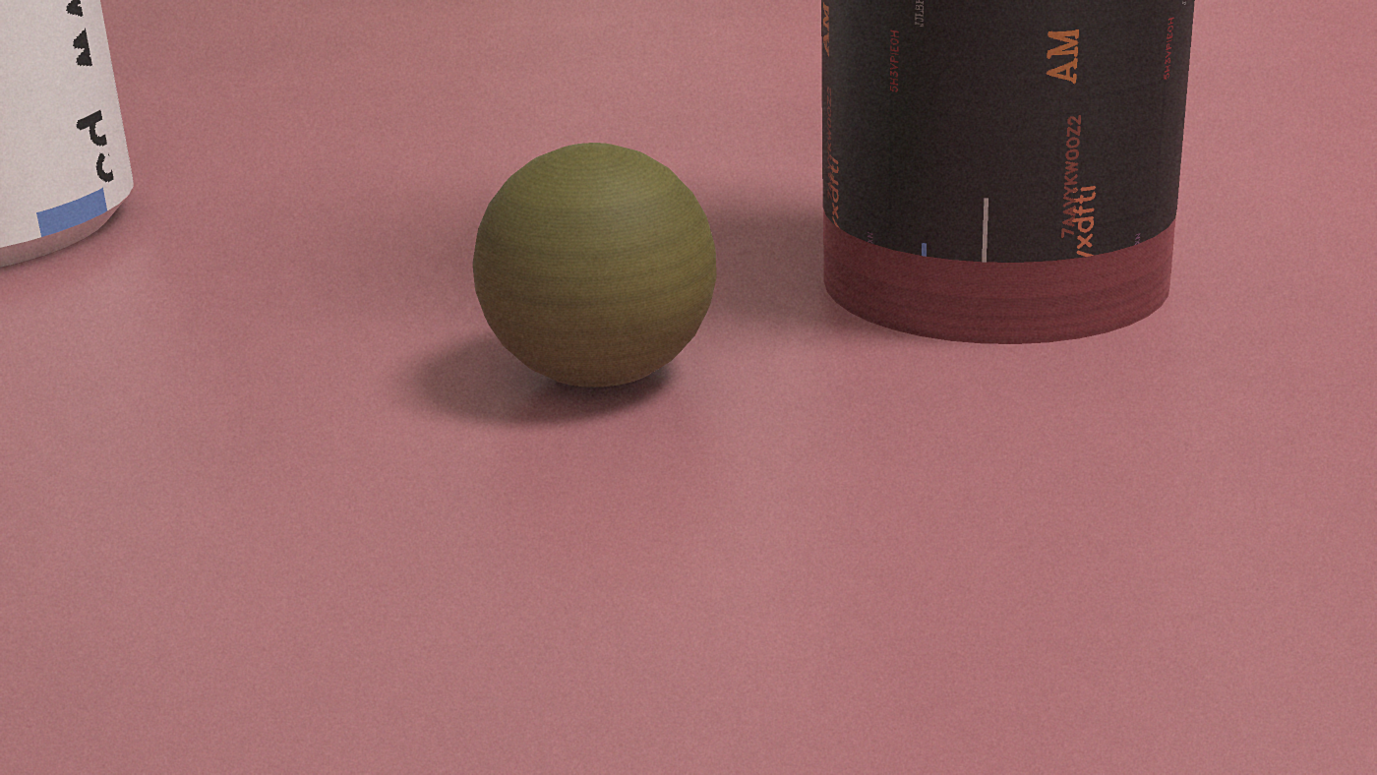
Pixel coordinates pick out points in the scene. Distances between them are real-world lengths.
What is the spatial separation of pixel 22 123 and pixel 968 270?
0.191 metres

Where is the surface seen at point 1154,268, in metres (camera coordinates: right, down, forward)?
(0.082, -0.021, 0.294)

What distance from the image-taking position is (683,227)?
0.262 meters

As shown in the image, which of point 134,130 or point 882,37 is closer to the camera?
point 882,37

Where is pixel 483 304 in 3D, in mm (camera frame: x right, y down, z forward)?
(-33, -13, 268)

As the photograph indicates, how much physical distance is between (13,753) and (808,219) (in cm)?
20.7

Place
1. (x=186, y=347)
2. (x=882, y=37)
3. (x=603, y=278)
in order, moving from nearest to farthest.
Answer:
(x=603, y=278) → (x=882, y=37) → (x=186, y=347)

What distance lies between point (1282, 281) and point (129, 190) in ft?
0.795

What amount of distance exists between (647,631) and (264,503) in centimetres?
6.9

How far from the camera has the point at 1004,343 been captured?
0.288 meters

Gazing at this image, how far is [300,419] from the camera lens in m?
0.272

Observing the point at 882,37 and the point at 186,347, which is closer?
the point at 882,37

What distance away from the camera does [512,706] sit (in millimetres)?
196

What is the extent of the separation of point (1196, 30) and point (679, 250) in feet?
0.968

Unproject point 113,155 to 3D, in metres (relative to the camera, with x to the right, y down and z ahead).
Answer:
(-0.124, -0.050, 0.360)

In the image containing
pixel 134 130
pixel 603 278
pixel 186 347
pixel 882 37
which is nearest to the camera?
pixel 603 278

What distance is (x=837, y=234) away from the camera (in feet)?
0.994

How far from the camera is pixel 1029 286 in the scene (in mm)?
284

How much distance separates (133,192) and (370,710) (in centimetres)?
23.1

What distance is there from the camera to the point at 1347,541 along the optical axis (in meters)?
0.223

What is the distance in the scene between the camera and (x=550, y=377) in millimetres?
271

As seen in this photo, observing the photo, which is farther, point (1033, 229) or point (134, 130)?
point (134, 130)

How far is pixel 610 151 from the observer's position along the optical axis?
0.265 m
